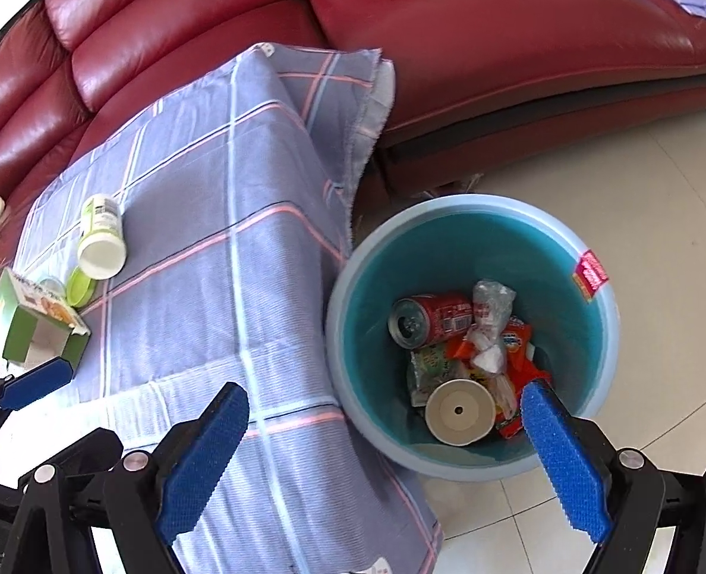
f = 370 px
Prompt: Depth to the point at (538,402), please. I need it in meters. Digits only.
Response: 0.097

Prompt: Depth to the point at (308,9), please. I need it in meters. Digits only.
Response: 0.665

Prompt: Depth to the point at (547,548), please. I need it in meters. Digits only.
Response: 0.478

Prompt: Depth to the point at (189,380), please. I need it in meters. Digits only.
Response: 0.254

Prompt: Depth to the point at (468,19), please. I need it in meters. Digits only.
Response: 0.452

